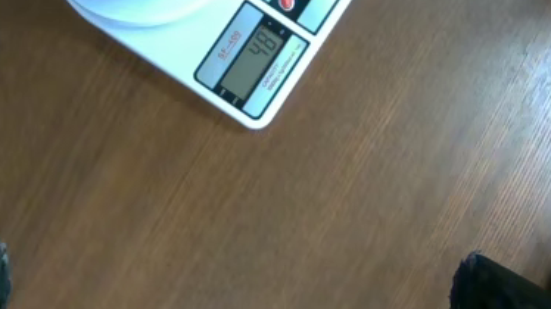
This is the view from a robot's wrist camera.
Q1. Relative to the gripper, how far over to the left or right is the display at (258, 53) (centimeters)?
A1. 1.4 cm to the right

Q2. What's the along-axis gap between the gripper tips and the display at (258, 53) (centimeters)?
A2. 24.9 cm

Q3. Say whether the scale at (239, 19) is less than 60 cm from the pincer tips. (Y/N)
A3. Y

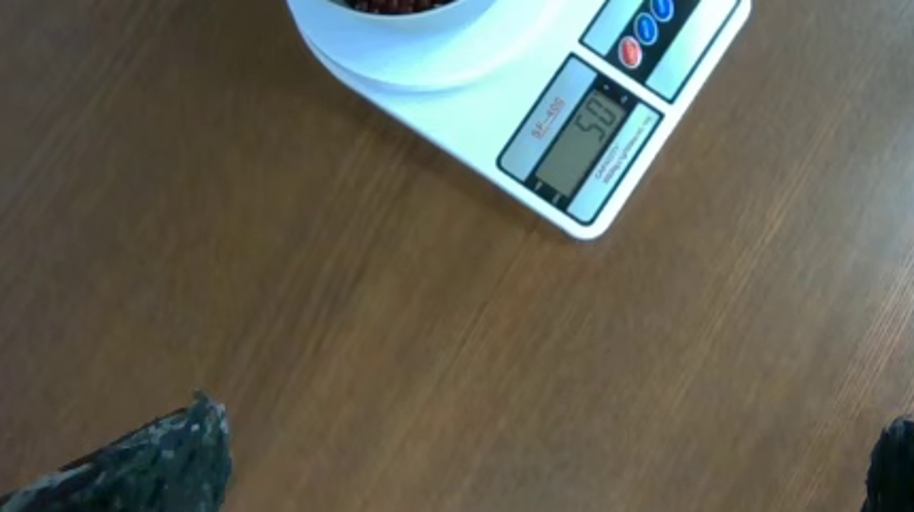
Q4. Relative to the gripper, how far over to the left or right is the scale at (547, 90) (centimeters)?
A4. 0.6 cm to the left

Q5. What's the along-axis gap between the gripper tips and the scale at (547, 90) (centimeters)?
A5. 25.8 cm

Q6. Say whether the display at (598, 120) is less than 46 cm from the pincer tips. (Y/N)
A6. Y

